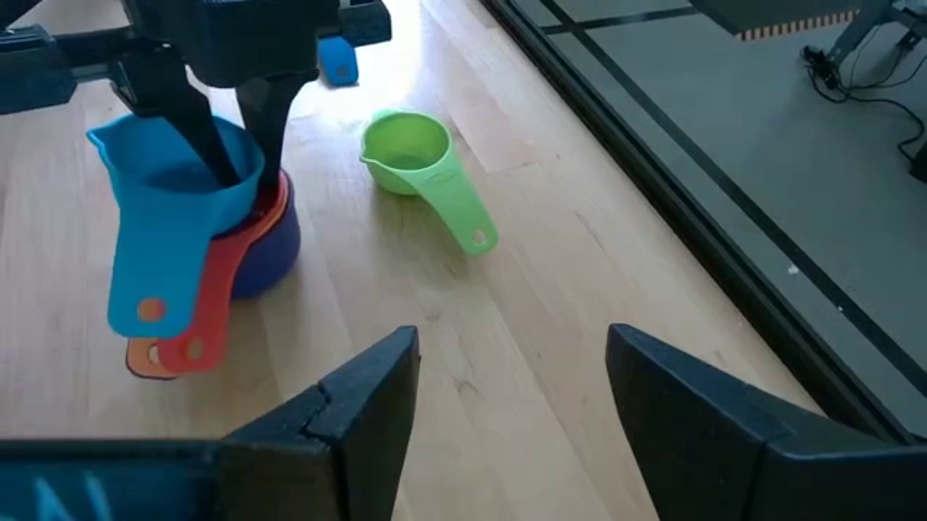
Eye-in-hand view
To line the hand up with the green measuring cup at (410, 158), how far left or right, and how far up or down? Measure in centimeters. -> 5.5 cm left / 0.2 cm up
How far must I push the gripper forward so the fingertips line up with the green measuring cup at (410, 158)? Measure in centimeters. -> 28.1 cm
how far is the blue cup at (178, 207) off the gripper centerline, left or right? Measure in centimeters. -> 14.5 cm left
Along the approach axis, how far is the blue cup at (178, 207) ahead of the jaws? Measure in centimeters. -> 11.7 cm
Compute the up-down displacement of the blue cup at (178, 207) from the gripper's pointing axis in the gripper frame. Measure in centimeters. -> 0.3 cm up
